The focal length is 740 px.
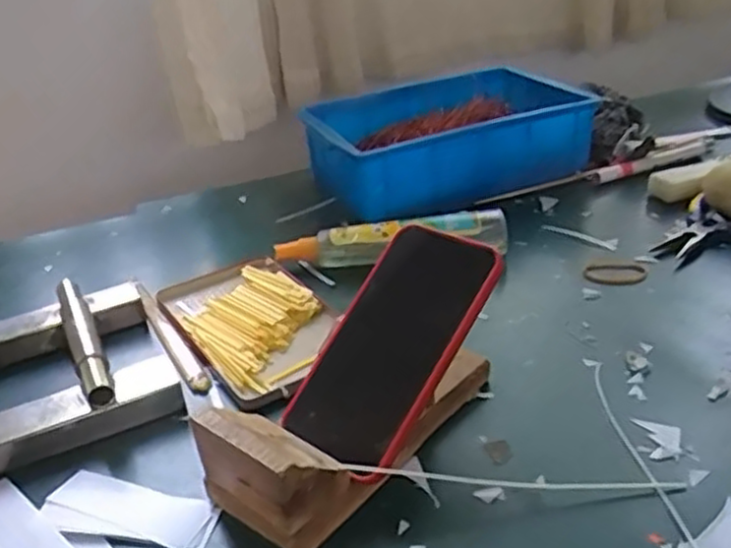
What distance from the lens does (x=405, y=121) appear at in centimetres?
86.0

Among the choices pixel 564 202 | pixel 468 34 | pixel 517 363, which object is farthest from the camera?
pixel 468 34

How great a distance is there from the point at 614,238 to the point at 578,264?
55 mm

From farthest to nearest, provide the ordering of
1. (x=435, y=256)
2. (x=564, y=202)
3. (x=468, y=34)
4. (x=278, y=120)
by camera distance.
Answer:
1. (x=468, y=34)
2. (x=278, y=120)
3. (x=564, y=202)
4. (x=435, y=256)

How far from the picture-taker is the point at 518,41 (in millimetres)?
1250

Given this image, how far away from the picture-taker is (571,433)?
19.35 inches

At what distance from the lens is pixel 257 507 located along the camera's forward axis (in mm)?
417

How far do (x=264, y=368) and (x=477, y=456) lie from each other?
0.182 meters

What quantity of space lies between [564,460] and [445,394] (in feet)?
0.292

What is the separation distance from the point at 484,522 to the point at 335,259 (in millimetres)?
316

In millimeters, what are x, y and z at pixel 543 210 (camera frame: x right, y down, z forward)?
(182, -65, 783)

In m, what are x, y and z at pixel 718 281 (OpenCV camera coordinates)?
(0.293, 0.007, 0.641)

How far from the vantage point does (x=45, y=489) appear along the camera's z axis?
47.4cm

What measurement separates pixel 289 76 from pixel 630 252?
1.989 ft

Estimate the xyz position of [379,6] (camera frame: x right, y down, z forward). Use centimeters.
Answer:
(1.9, -40.6, 115.2)

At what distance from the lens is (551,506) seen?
0.437 m

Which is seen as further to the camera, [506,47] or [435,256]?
[506,47]

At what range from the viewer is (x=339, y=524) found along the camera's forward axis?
425 mm

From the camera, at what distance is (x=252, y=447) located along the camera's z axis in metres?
0.395

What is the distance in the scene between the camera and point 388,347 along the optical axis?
22.84 inches

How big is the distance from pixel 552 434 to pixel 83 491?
1.006 ft

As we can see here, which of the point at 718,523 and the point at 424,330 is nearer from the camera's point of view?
the point at 718,523

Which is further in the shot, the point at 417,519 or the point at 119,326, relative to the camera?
the point at 119,326
